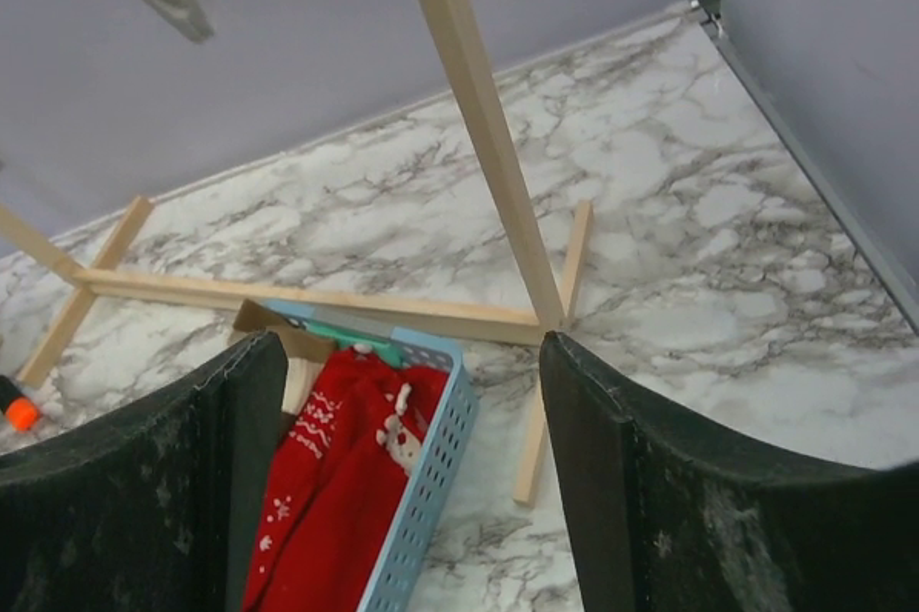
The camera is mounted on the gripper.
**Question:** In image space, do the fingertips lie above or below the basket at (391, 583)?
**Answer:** above

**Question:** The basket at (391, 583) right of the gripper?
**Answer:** no

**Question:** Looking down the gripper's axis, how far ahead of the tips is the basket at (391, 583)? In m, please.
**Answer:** 0.015m

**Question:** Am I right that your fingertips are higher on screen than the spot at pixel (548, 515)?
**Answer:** yes

